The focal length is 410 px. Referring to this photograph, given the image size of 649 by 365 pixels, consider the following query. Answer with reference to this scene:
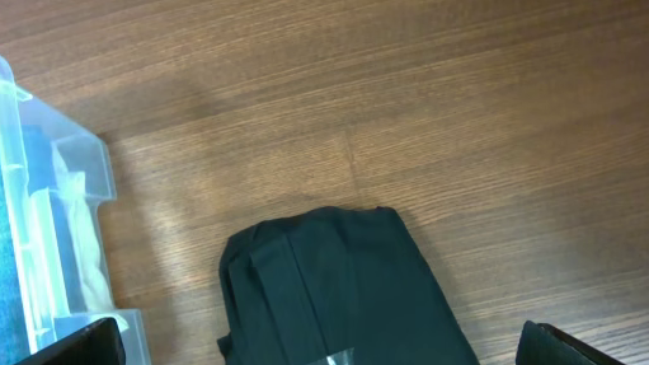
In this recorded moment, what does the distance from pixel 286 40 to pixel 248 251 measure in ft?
0.673

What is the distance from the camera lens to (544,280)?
34.4 cm

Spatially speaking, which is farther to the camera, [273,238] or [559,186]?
[559,186]

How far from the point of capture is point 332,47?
39.2 centimetres

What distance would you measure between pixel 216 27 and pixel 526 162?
12.47 inches

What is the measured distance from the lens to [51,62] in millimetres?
410

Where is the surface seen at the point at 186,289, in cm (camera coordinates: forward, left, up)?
(36.4, 12.2, -9.4)

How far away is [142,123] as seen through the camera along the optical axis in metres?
0.393

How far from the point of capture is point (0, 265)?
0.288 metres

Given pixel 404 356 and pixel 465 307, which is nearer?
pixel 404 356

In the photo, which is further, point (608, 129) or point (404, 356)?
point (608, 129)

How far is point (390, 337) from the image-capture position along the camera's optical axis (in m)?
0.309

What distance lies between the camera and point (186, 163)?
1.258 ft

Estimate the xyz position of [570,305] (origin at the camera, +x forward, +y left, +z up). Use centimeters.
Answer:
(33.9, -20.7, -10.4)

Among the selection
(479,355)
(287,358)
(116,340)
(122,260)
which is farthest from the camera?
(122,260)

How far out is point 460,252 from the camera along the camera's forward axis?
35.3 cm

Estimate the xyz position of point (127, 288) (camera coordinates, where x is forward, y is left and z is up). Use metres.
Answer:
(0.368, 0.176, -0.094)

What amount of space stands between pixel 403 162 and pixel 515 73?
0.437 feet

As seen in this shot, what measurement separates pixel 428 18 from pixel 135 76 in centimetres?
28.7

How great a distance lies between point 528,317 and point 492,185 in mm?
115

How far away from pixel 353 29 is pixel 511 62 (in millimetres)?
150

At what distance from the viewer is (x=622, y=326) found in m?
0.334

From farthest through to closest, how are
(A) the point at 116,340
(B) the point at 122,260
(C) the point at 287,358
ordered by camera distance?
(B) the point at 122,260 → (C) the point at 287,358 → (A) the point at 116,340
